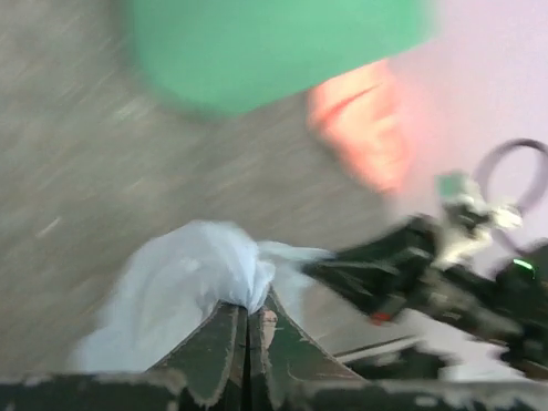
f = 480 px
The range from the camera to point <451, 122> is 0.983 m.
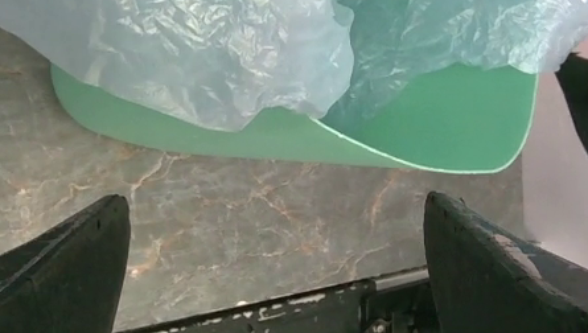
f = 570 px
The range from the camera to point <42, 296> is 0.096 m.
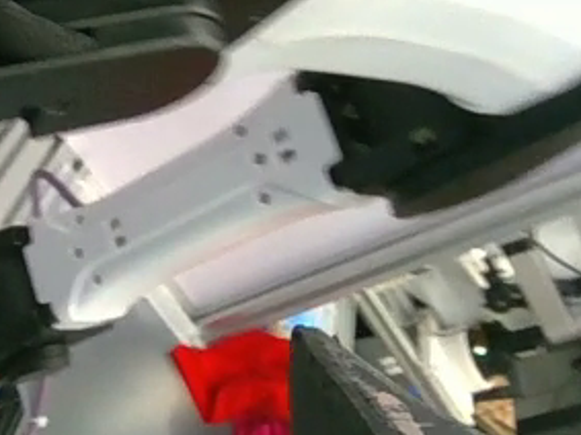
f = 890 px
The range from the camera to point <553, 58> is 0.310 m.
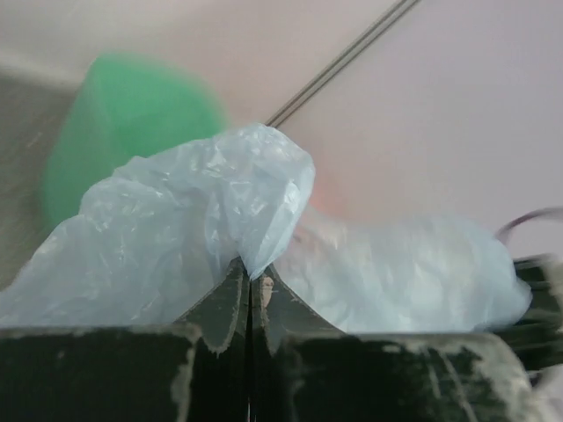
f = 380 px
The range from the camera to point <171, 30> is 0.757 m.
